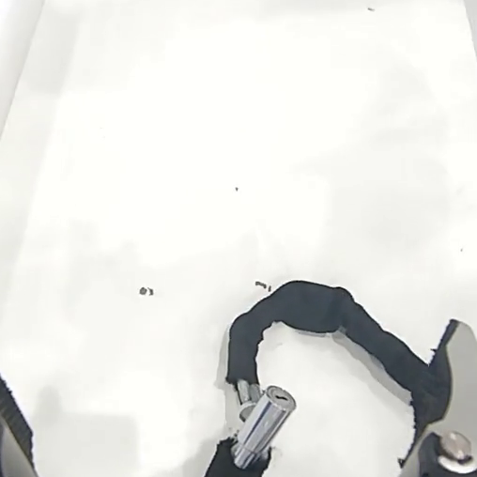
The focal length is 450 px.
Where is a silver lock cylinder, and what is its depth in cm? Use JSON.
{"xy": [264, 423], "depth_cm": 23.4}
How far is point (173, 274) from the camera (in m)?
0.309
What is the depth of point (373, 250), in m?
0.339
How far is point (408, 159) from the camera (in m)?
0.371
